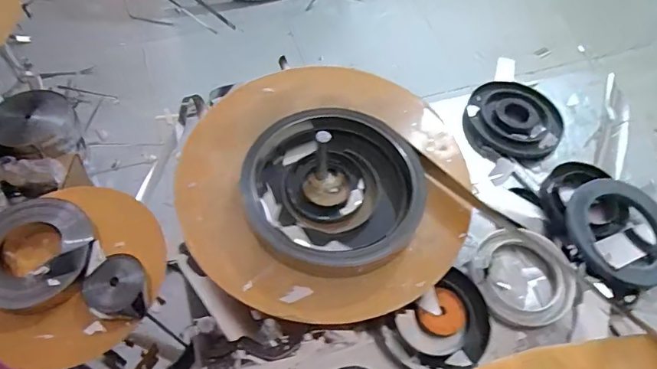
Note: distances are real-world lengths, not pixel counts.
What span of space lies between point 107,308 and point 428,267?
62.8cm

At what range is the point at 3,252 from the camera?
35.06 inches

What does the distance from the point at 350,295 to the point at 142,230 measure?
26.71 inches

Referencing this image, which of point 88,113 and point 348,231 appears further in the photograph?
point 88,113

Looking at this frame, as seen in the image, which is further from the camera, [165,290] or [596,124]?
[165,290]

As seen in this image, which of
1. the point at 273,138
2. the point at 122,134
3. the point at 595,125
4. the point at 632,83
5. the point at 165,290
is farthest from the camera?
the point at 632,83

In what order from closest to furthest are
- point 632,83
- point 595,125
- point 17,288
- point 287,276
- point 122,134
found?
point 287,276 → point 595,125 → point 17,288 → point 122,134 → point 632,83

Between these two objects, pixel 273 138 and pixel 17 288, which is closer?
pixel 273 138

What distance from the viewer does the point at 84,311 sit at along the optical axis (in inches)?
36.75

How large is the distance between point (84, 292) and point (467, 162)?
72.1cm

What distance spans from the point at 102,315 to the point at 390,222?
0.620 m

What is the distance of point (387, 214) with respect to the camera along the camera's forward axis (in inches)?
22.67

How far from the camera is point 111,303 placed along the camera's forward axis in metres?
0.865

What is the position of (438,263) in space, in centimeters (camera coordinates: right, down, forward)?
(13.7, 9.9, 57.3)

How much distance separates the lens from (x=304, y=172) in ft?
2.048

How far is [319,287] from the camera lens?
0.547 m

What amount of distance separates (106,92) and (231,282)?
141.7 cm

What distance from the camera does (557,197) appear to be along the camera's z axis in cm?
68.6

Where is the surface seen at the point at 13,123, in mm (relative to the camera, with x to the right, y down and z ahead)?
(-955, -184, 1387)

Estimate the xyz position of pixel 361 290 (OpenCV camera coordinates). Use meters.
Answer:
(0.040, 0.126, 0.544)

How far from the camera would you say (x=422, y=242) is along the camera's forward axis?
22.92 inches

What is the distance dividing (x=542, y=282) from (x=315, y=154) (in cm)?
35.4

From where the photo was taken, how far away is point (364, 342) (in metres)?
0.574
